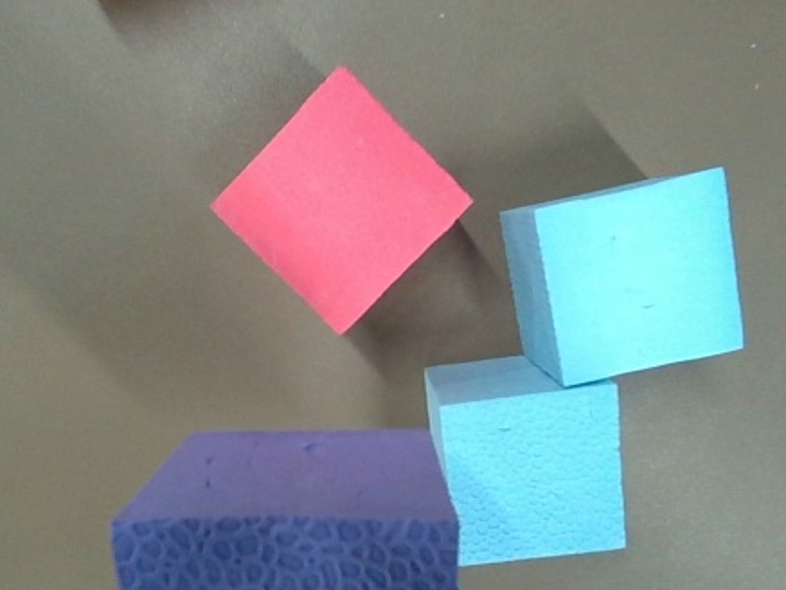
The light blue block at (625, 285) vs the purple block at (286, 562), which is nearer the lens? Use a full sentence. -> Between the light blue block at (625, 285) and the purple block at (286, 562), the lens is nearest to the purple block.
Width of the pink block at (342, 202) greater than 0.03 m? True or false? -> True
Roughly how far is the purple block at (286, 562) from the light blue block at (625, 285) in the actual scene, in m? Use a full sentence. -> The real-world distance between the purple block at (286, 562) and the light blue block at (625, 285) is approximately 0.156 m.
